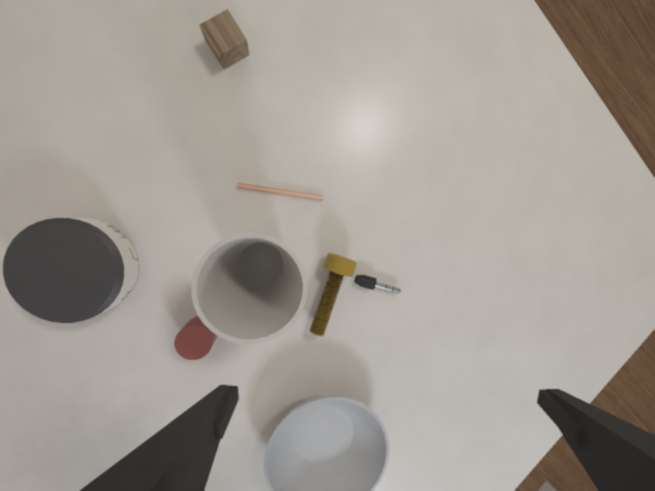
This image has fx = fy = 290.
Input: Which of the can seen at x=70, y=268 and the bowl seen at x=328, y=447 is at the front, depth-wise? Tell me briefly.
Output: Closer: the can
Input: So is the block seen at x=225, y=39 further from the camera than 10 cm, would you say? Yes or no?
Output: Yes.
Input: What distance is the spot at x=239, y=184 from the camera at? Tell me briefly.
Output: 28 cm, roughly.
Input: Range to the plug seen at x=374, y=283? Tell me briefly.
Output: Roughly 30 cm from the viewpoint.
